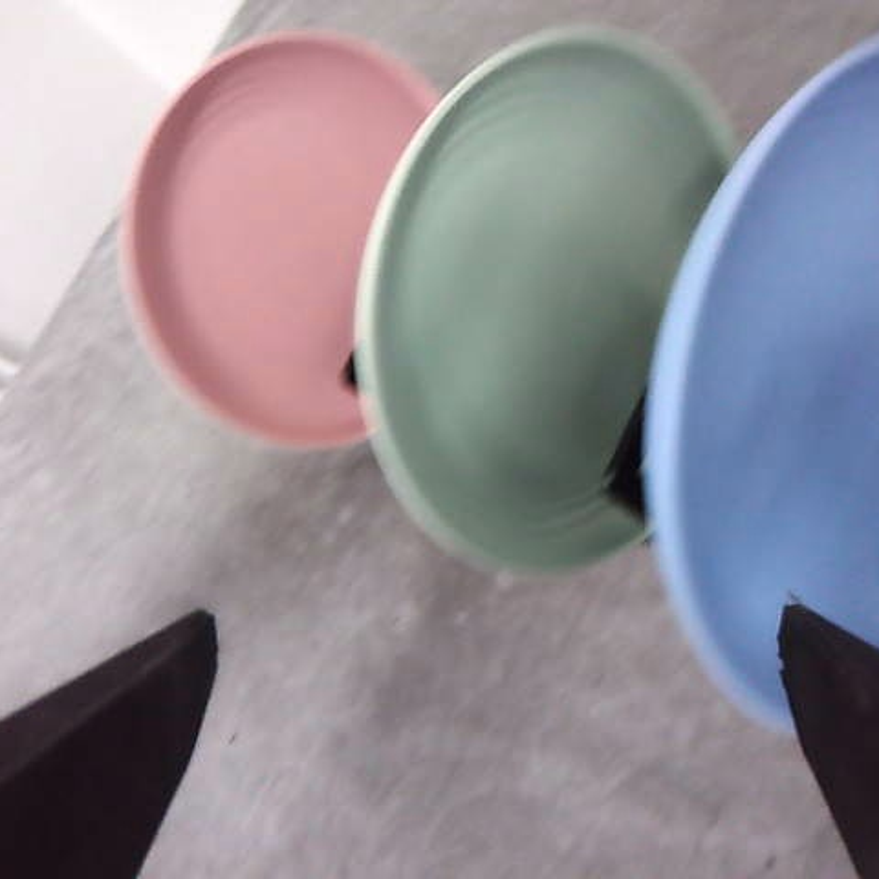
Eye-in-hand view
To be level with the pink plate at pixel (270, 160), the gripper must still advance 329 millimetres.
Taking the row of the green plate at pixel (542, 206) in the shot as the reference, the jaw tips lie below it.
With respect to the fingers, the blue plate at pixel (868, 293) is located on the right.
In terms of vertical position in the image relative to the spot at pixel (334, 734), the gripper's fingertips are further up.
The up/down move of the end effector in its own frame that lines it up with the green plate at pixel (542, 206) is 40 millimetres up.
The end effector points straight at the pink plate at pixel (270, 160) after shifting 113 millimetres to the left and 51 millimetres up.
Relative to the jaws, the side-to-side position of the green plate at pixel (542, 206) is 17 millimetres to the right.
